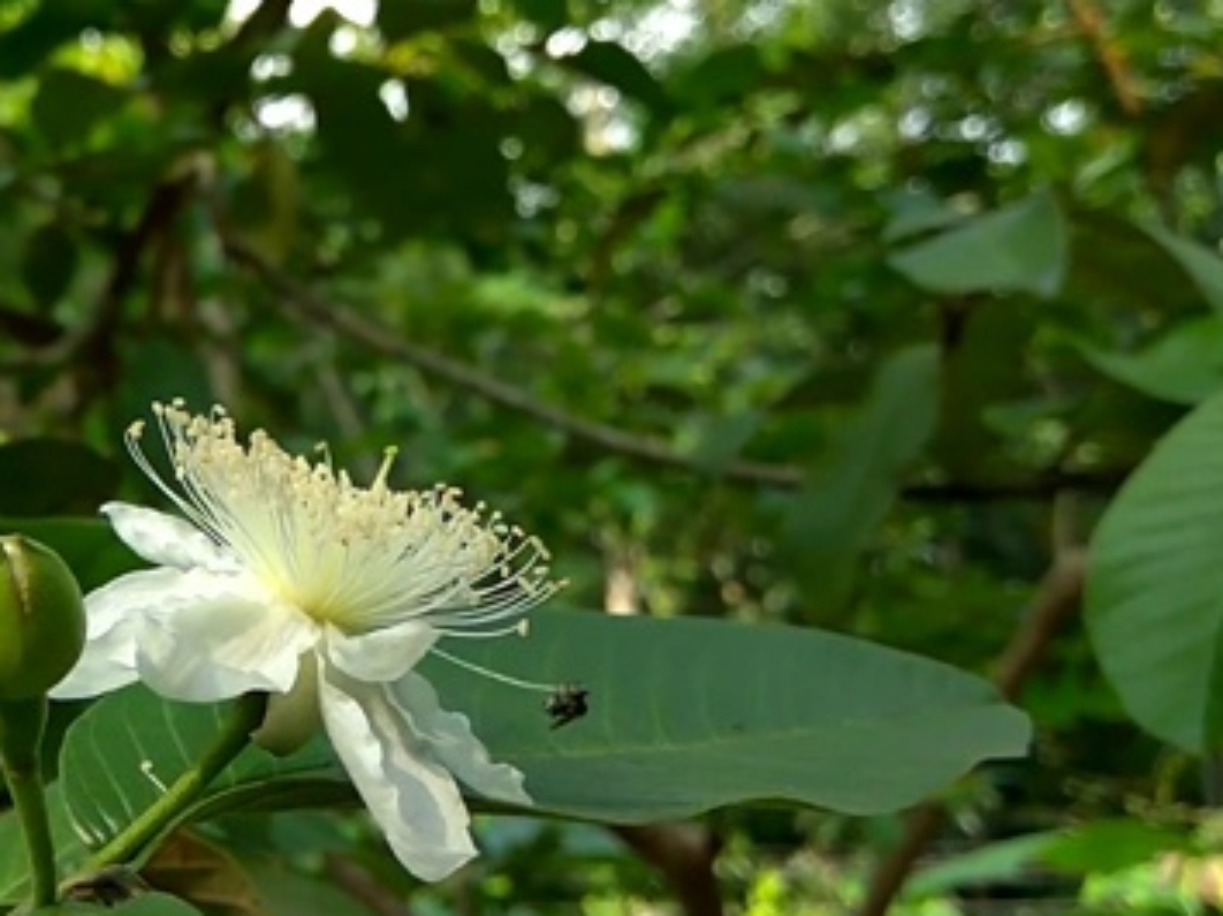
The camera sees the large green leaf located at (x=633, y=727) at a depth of 26 centimetres.
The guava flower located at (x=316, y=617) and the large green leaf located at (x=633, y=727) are 3 centimetres apart.
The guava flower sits 25 centimetres from the camera.
